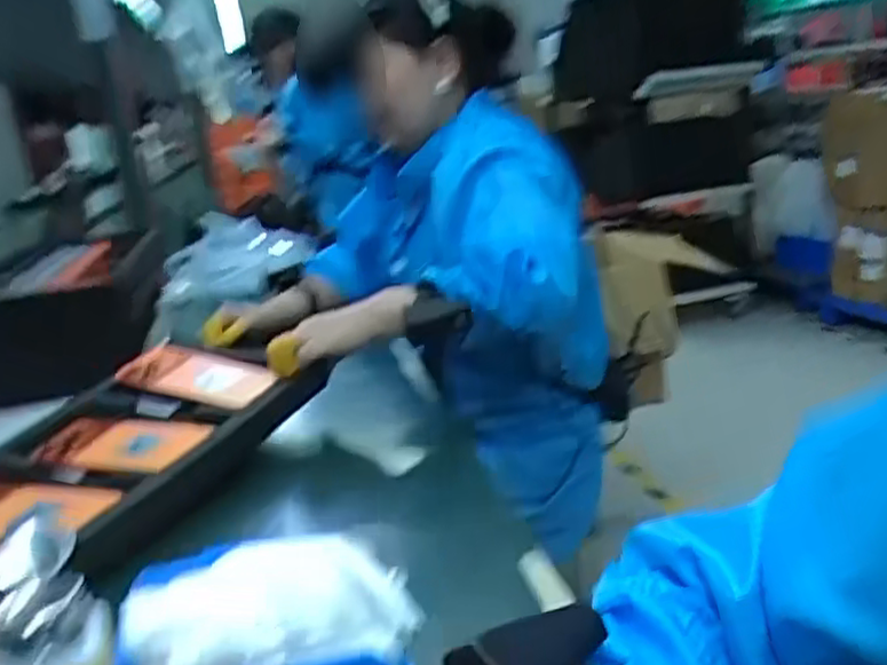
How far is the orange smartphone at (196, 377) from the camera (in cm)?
81.3
